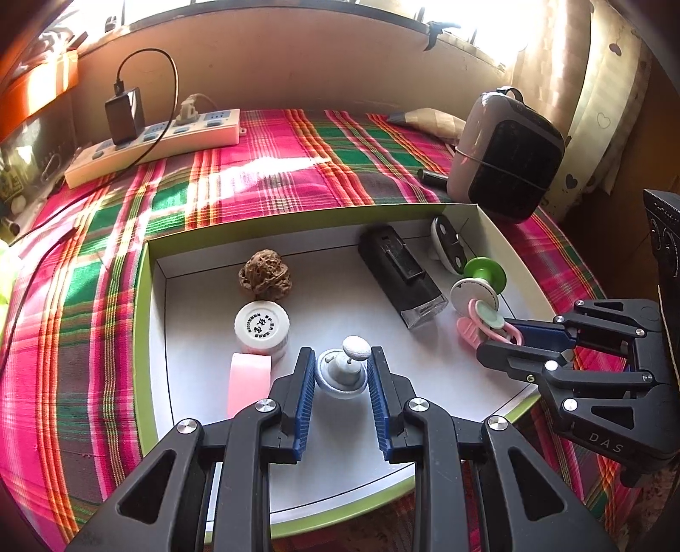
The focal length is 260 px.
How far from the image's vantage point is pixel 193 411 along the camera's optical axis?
4.06 inches

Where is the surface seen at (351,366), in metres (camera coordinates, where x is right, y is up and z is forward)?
(0.005, -0.033, 0.108)

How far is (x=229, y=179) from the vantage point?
0.208 meters

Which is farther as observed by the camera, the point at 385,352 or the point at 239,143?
the point at 239,143

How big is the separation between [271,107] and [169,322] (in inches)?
17.16

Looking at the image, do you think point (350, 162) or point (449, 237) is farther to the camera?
point (350, 162)

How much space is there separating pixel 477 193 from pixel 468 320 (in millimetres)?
140

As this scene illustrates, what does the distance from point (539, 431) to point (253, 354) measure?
0.193 metres

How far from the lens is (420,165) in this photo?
295 mm

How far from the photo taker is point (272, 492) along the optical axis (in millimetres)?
90

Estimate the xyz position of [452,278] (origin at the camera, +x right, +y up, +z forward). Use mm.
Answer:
(84, 8, 182)

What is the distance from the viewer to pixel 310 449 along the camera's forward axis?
106 mm

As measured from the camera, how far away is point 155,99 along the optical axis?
0.918 feet

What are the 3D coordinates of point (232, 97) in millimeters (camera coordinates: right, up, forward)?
(-189, 337, 343)

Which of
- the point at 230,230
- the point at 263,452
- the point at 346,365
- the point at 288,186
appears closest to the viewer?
the point at 263,452

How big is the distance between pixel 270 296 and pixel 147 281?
0.225 feet

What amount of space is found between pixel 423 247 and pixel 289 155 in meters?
0.172

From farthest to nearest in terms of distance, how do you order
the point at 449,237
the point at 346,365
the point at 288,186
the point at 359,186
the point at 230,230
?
the point at 359,186, the point at 288,186, the point at 449,237, the point at 230,230, the point at 346,365

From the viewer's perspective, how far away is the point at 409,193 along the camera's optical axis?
0.240 metres

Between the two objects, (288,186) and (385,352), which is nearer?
(385,352)

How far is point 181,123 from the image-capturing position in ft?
0.754

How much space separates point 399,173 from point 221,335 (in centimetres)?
24.4

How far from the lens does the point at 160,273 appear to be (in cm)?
13.0
